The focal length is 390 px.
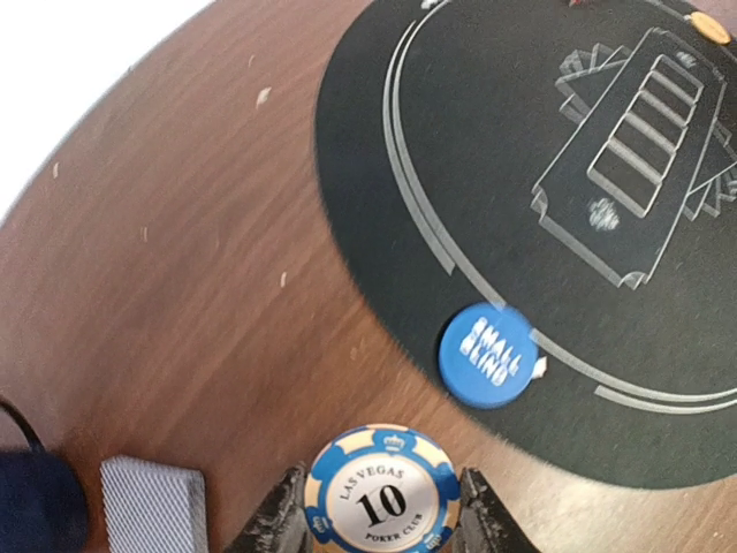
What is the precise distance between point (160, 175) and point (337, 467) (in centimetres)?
24.2

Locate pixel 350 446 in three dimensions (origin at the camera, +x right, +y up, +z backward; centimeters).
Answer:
(-0.7, -3.7, -8.7)

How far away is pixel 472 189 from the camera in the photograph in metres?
0.209

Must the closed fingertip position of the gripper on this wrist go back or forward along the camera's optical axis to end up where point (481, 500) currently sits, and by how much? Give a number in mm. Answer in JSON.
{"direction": "back", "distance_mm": 20}

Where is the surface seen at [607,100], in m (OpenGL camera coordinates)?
(0.161, 0.132, -0.221)

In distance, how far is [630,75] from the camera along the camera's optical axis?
22.7 centimetres

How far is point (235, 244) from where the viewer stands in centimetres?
21.5

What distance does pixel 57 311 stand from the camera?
21.8cm

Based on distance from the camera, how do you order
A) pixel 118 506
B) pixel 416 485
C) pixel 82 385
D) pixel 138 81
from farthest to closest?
1. pixel 138 81
2. pixel 82 385
3. pixel 118 506
4. pixel 416 485

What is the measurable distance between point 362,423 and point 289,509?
0.375ft

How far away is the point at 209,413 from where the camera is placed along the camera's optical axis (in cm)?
19.0

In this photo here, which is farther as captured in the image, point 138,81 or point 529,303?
point 138,81

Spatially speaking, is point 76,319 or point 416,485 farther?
point 76,319

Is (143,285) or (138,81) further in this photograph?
(138,81)

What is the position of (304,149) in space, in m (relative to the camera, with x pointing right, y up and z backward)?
(-0.047, 0.086, -0.229)

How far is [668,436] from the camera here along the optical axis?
0.530 feet

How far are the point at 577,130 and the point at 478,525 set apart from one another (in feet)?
0.779

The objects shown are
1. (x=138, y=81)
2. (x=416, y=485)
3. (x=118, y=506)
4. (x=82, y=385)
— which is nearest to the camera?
(x=416, y=485)

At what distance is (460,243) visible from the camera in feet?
0.660

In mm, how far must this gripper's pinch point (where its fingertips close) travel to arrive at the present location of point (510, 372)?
105

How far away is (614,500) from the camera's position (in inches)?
6.23

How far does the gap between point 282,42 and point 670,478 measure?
1.311 ft

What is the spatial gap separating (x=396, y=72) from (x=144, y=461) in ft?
0.974

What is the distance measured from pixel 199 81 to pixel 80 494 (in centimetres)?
31.7

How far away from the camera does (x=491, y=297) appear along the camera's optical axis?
19.2cm

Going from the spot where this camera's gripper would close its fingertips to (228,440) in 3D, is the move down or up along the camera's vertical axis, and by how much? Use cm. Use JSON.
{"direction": "down", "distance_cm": 2.8}

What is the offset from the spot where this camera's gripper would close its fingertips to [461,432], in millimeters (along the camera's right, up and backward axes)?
(39, -17, -84)
